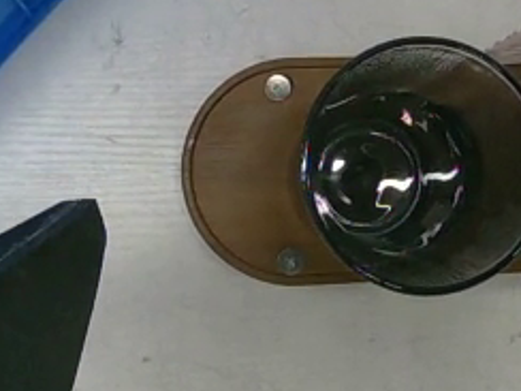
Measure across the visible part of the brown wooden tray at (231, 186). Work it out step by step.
Actual span: about 9.6 cm
Edge pixels: (261, 63), (273, 283)
Span in pixels = sqrt((273 - 261)^2 + (283 - 63)^2) = 220 px
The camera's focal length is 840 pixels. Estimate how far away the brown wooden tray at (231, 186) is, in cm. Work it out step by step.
Depth = focal length * actual span / span in pixels = 840 * 9.6 / 220 = 36.7 cm
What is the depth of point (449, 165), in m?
0.320
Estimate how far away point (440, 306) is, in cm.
40.2
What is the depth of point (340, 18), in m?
0.407
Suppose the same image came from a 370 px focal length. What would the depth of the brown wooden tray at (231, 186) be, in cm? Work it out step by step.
Depth = focal length * actual span / span in pixels = 370 * 9.6 / 220 = 16.1 cm
